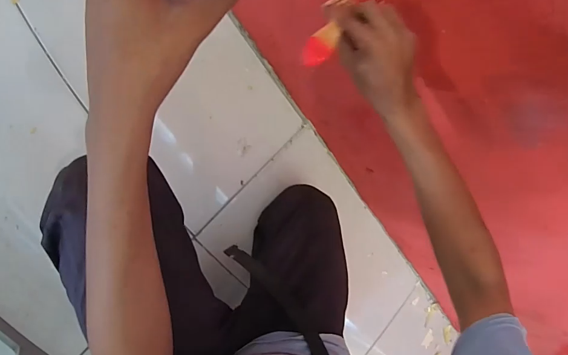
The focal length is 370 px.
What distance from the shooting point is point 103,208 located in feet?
0.686

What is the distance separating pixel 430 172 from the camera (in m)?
0.361

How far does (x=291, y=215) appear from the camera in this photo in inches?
24.53

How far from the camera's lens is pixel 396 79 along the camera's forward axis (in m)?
0.359

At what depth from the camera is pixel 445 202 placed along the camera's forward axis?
13.79 inches

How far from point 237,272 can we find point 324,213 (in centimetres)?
21.1

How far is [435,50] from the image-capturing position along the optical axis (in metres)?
0.421

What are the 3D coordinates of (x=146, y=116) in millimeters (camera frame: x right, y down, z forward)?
(-77, -32, 195)

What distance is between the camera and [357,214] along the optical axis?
0.851 metres

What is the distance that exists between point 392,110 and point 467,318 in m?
0.238

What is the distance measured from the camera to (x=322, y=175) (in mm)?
795

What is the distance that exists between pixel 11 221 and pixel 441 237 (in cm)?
62.0

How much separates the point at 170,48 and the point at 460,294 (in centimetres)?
35.6

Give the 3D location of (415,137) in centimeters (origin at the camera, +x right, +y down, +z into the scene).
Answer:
(13.5, -3.9, 36.6)

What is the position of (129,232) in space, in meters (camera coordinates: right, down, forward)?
(-0.096, 0.036, 0.217)

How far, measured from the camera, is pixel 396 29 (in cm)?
34.0
